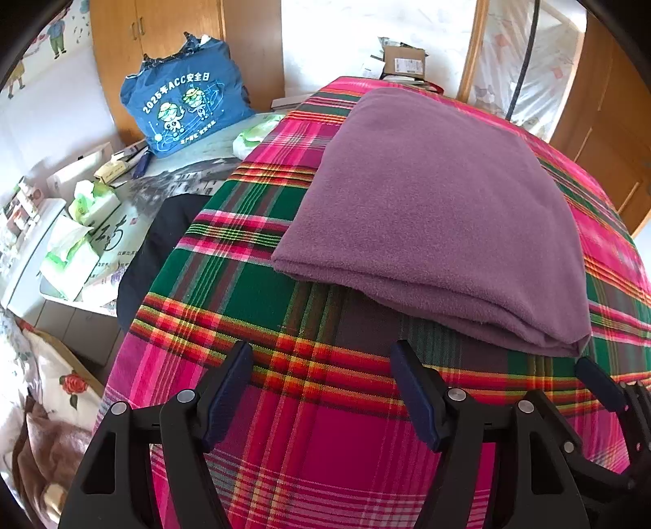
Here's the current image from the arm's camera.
Q1. Along the viewing direction, how far away is the spot at column 469, row 144? Use a full sentence.
A1. The depth at the spot at column 469, row 144 is 14.4 cm.

Q2. Along the viewing direction, how far away is the spot at column 171, row 362? Use a full sentence.
A2. The depth at the spot at column 171, row 362 is 11.5 cm.

Q3. Along the viewing direction, how far away is the spot at column 220, row 158? Use a full sentence.
A3. The depth at the spot at column 220, row 158 is 42.8 cm.

Q4. Along the viewing direction, how far away is the spot at column 232, row 156? Use a full sentence.
A4. The depth at the spot at column 232, row 156 is 42.6 cm.

